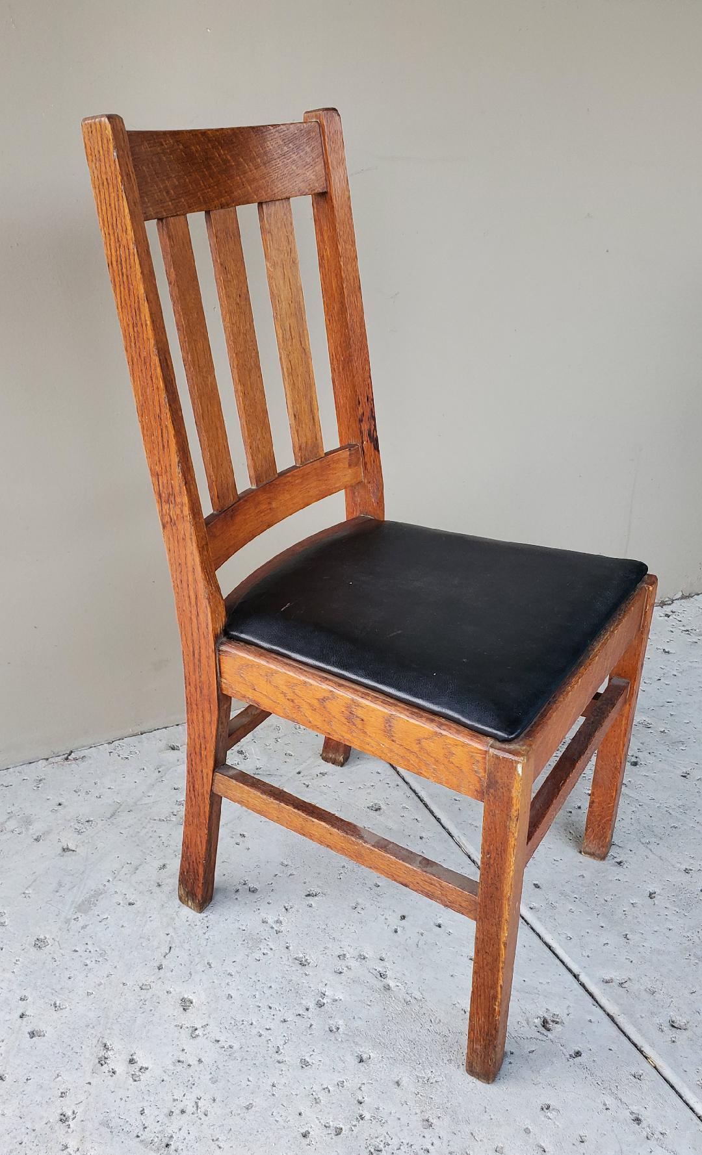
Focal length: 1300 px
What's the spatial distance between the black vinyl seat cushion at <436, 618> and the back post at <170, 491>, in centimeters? 35
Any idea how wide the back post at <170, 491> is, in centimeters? 4
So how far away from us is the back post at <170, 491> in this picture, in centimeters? 152
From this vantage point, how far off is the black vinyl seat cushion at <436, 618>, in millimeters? 1533
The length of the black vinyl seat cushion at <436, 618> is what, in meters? 0.44
